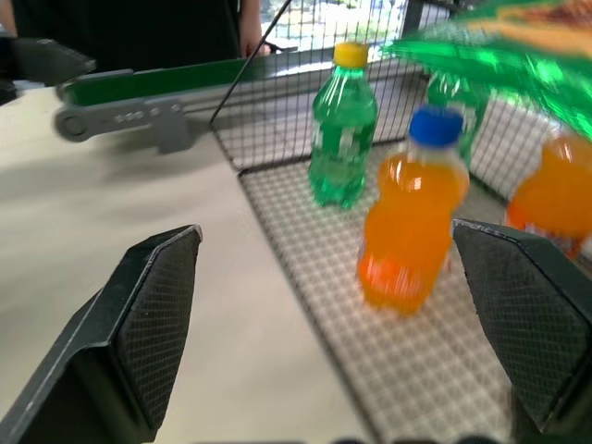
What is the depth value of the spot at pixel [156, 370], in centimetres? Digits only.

6.9

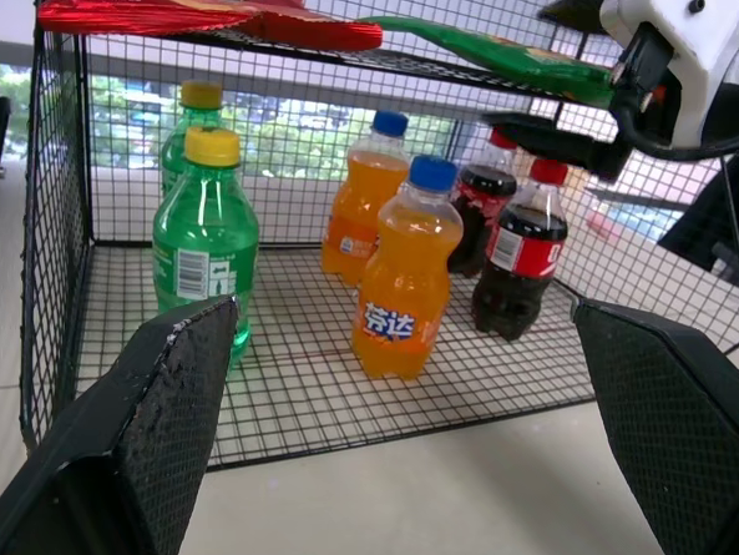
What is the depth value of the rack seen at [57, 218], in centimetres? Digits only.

25.8

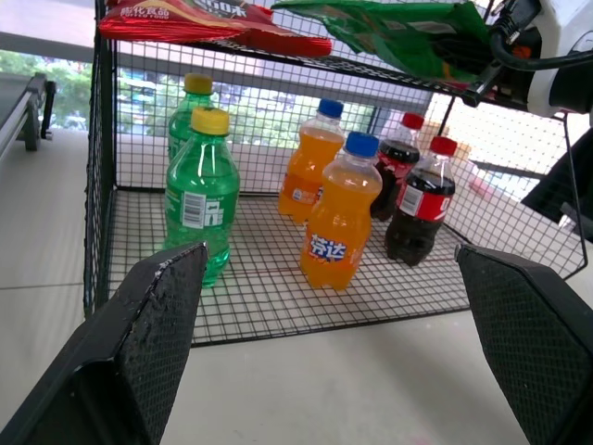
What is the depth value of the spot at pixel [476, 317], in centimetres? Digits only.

9.2

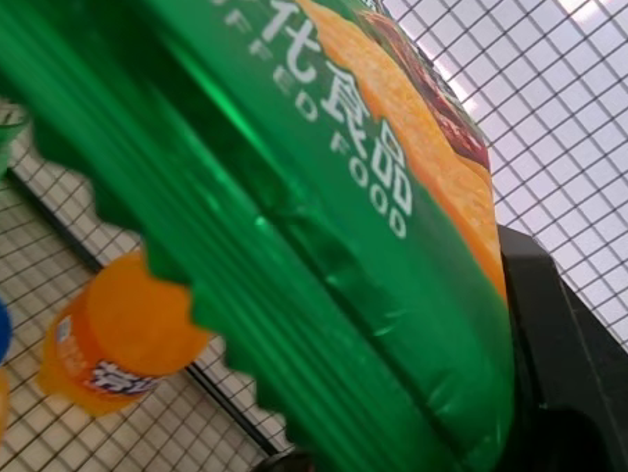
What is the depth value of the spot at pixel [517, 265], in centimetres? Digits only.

7.3

